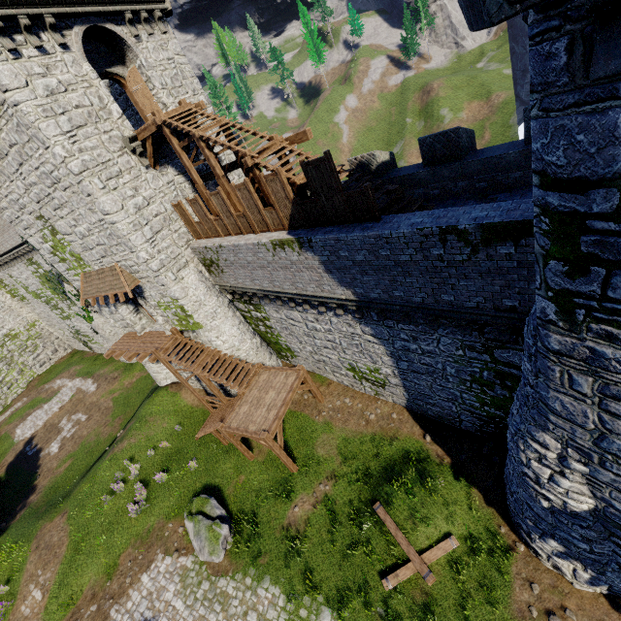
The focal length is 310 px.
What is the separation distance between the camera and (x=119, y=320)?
21438 mm

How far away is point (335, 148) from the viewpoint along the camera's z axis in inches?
2502

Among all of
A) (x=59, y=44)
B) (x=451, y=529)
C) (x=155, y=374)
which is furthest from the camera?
(x=155, y=374)

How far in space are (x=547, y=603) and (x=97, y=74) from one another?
82.9 feet

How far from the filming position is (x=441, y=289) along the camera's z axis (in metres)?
8.48

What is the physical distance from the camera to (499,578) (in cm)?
994

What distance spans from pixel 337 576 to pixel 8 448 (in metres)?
33.1

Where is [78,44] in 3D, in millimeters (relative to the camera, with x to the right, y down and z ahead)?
(-9730, -11152, 13000)

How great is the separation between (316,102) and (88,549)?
84.8m

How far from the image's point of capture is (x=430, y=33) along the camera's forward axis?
67.2 m

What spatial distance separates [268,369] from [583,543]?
44.7 feet

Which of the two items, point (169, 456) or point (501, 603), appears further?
point (169, 456)

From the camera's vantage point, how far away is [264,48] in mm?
78062

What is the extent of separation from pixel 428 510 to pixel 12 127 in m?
22.3

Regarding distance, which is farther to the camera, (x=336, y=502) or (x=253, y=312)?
(x=253, y=312)

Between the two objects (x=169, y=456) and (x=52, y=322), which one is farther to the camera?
(x=52, y=322)

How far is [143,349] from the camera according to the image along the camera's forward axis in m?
18.9

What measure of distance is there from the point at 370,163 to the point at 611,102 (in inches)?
381

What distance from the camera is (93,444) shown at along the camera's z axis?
968 inches

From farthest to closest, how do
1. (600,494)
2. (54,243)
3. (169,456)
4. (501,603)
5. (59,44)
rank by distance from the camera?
(169,456), (54,243), (59,44), (501,603), (600,494)

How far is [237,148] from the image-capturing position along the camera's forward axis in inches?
457

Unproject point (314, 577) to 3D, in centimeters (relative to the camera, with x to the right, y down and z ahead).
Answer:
(17, 1027, 1193)

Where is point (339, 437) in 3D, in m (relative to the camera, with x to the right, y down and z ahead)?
(1.48, 6.53, 16.00)
